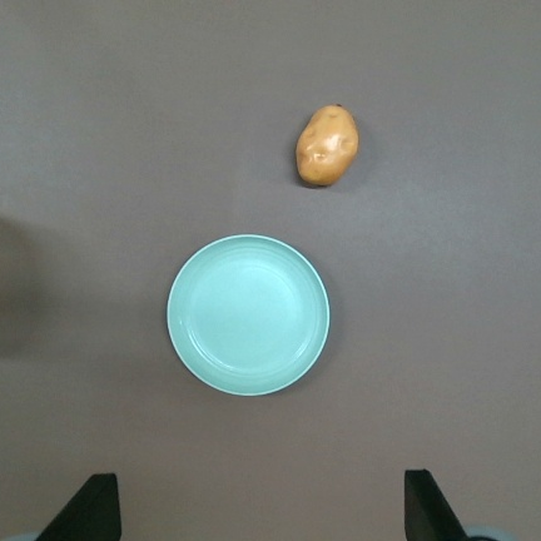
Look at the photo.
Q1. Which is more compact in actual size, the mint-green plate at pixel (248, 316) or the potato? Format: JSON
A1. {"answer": "potato"}

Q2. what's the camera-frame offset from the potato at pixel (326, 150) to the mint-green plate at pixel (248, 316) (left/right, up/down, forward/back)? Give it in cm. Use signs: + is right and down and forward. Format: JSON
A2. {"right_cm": -9.3, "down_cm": 18.8, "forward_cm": 6.0}

